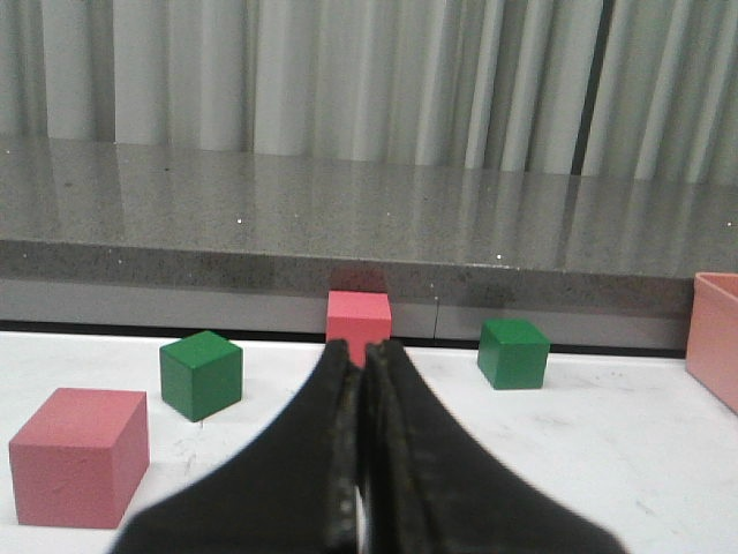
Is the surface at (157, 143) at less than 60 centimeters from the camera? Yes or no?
no
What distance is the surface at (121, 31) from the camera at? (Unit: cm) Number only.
106.8
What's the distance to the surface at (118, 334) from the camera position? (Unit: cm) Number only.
59.2
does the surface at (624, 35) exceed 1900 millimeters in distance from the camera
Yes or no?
no
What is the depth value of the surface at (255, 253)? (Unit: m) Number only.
0.566
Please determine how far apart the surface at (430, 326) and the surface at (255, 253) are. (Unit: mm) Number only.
200
